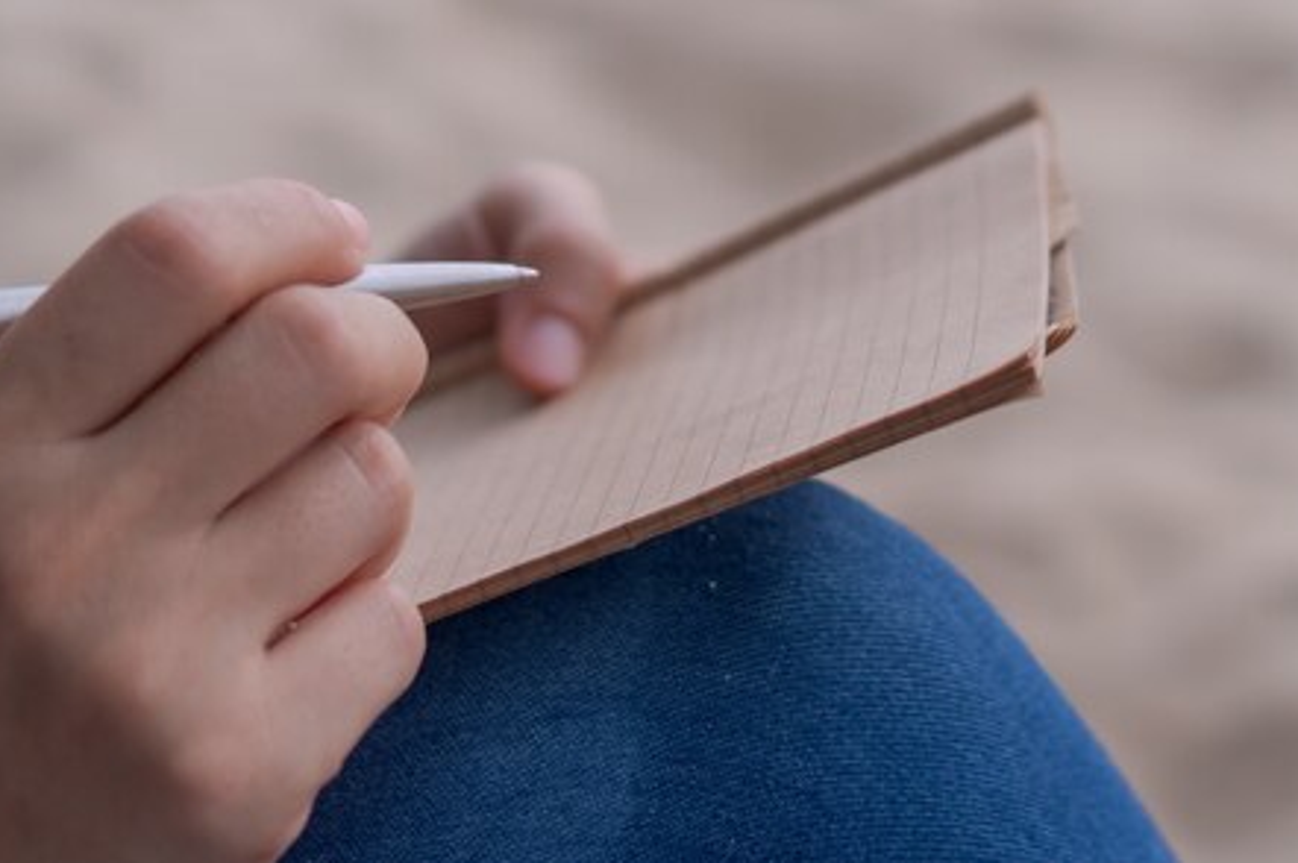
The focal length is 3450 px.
Question: Quick one: depth of the notebook? Tell me briefly.
Answer: Somewhere near 54.0 centimetres.

